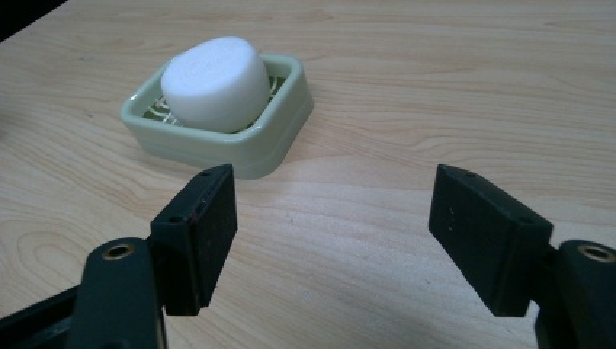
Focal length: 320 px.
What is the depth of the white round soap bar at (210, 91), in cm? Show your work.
Physical span ≈ 6.2 cm
Edges: (172, 111), (263, 65)
Span in pixels = √((263 - 172)² + (111 - 65)²) = 102 px
Depth = focal length · physical span / span in pixels = 320 · 6.2 / 102 = 19.5 cm
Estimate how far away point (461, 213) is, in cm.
8.5
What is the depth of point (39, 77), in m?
0.366
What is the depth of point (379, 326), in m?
0.136
